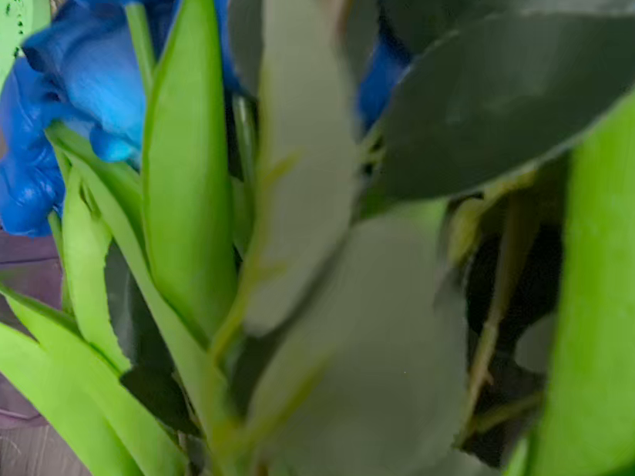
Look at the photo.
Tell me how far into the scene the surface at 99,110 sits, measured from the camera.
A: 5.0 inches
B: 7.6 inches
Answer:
A: 5.0 inches
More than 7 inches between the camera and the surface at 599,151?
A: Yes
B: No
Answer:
B: No
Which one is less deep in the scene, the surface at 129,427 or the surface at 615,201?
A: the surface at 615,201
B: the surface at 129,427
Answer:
A: the surface at 615,201
